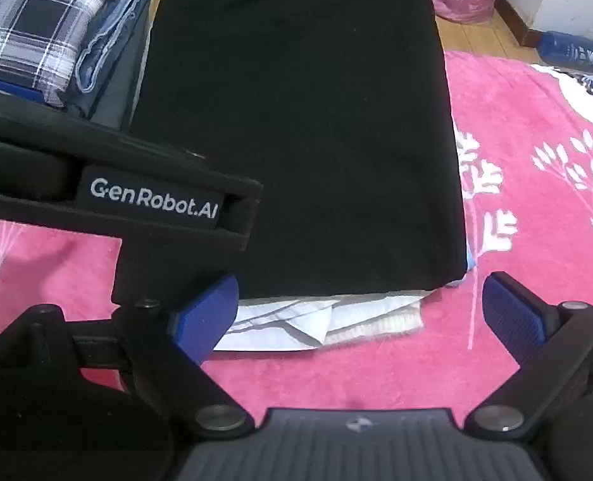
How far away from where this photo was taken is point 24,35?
245mm

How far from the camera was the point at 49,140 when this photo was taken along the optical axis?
0.07 metres

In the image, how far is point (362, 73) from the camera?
318 mm

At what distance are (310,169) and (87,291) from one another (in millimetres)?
182

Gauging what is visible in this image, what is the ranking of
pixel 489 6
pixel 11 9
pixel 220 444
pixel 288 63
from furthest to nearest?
pixel 489 6
pixel 288 63
pixel 11 9
pixel 220 444

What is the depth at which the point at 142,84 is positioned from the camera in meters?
0.33

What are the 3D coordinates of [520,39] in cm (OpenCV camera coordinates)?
(77.1, -69.1, 140.2)

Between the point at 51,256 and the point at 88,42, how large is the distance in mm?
159

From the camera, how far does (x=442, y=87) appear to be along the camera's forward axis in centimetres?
31.3

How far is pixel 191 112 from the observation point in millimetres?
311

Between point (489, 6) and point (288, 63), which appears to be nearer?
point (288, 63)

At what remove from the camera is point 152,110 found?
0.32 meters

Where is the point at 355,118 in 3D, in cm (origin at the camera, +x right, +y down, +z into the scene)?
(3.9, -8.2, 30.9)

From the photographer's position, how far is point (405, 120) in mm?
307

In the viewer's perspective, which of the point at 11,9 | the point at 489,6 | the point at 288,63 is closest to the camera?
the point at 11,9

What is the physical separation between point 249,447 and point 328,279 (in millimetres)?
235

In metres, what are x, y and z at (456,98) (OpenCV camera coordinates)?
(0.164, -0.146, 0.453)

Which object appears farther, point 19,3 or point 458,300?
point 458,300

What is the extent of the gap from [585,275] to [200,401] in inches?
15.19

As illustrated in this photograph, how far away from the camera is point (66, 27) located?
0.26 metres

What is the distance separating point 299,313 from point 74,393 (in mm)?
229

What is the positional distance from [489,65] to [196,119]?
1.208 ft

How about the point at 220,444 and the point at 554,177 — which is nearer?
the point at 220,444
